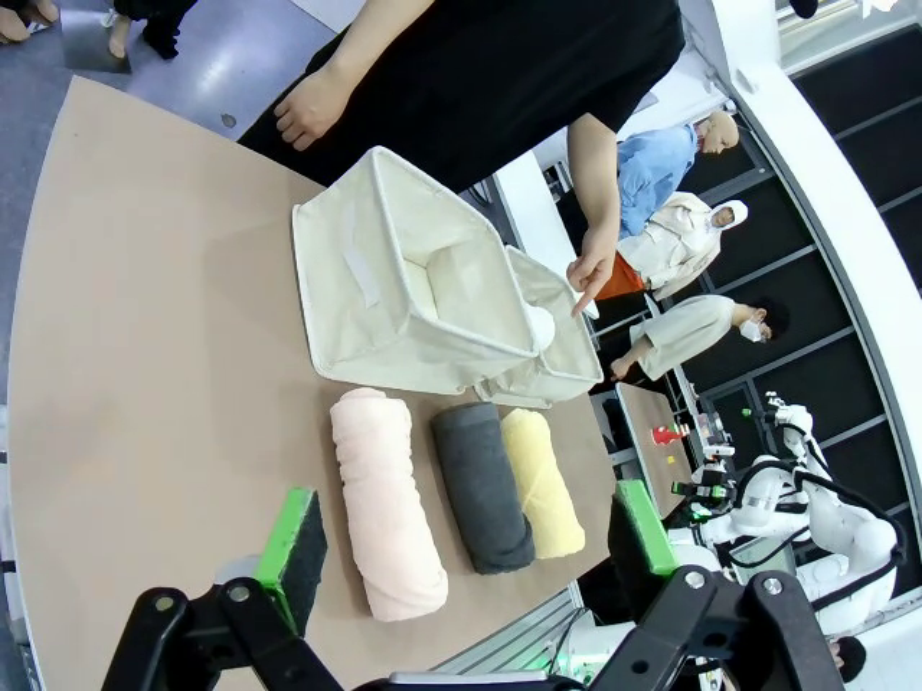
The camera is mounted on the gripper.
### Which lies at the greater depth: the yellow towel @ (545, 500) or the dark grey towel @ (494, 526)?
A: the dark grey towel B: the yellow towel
B: the yellow towel

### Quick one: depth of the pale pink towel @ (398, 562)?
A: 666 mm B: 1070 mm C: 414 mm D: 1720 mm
C: 414 mm

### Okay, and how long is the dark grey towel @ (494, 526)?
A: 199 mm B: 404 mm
A: 199 mm

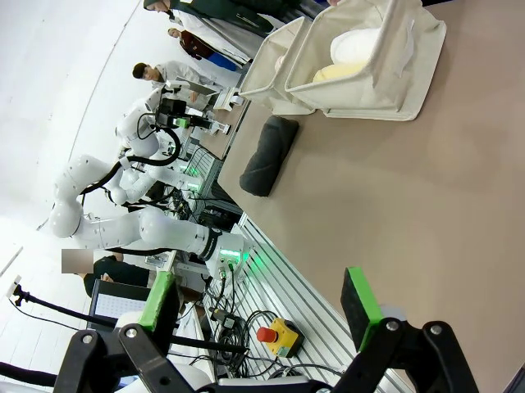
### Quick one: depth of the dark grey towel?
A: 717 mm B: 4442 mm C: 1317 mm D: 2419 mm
A: 717 mm

